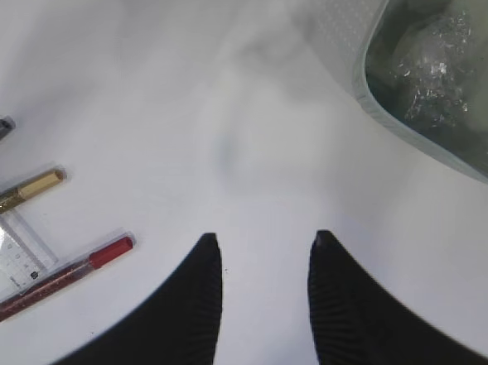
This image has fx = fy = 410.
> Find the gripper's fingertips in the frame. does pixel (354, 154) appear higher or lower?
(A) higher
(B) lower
A
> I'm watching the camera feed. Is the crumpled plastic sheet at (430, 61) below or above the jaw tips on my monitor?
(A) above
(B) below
A
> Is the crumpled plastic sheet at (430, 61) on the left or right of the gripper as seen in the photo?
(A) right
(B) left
A
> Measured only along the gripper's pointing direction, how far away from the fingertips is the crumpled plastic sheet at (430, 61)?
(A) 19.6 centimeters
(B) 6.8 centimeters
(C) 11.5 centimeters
A
